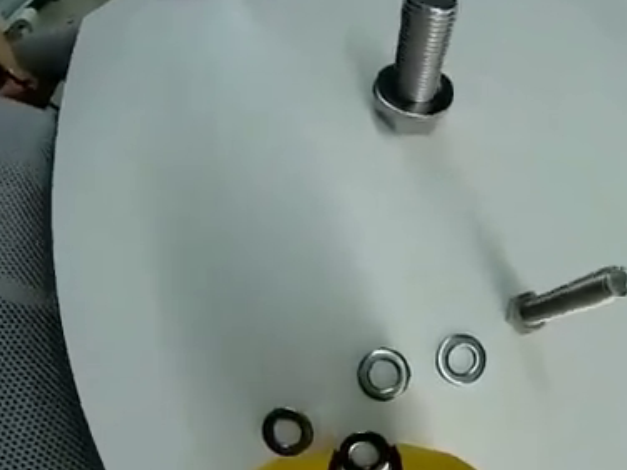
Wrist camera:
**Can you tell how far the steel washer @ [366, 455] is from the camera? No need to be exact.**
11 centimeters.

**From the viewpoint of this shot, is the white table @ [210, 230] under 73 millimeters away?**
No.

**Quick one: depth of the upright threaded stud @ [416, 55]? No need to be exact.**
12 centimeters.

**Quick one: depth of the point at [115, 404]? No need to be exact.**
13 centimeters.

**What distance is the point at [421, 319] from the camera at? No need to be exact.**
13 centimeters.

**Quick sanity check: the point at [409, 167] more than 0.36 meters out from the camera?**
No.

